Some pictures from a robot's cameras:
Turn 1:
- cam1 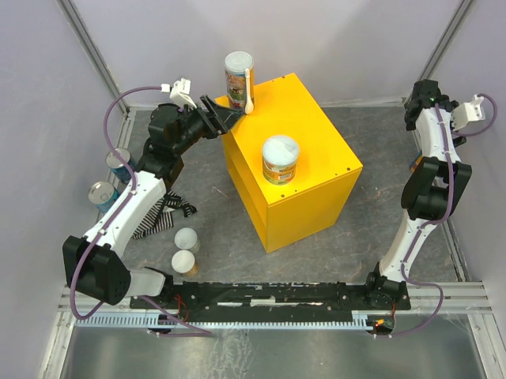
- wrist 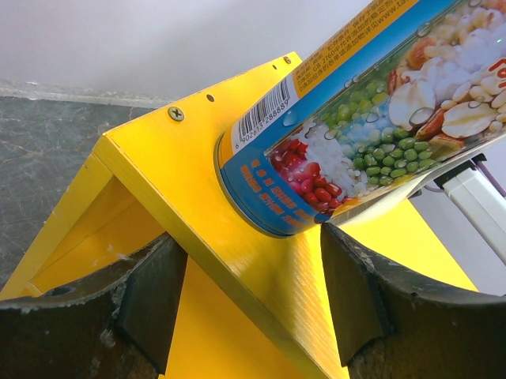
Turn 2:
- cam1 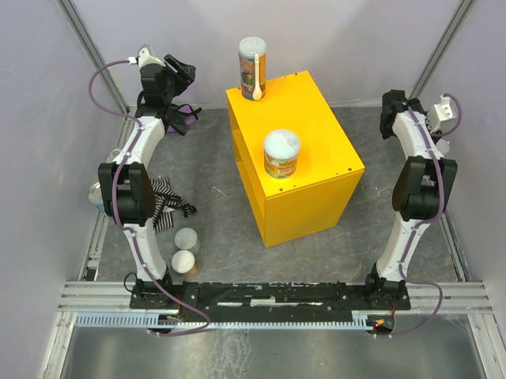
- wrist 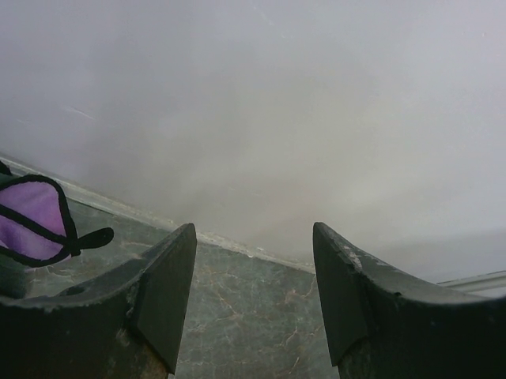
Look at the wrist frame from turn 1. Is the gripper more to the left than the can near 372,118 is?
yes
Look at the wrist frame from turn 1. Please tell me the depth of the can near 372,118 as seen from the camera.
98 mm
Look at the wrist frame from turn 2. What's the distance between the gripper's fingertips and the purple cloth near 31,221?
270 mm
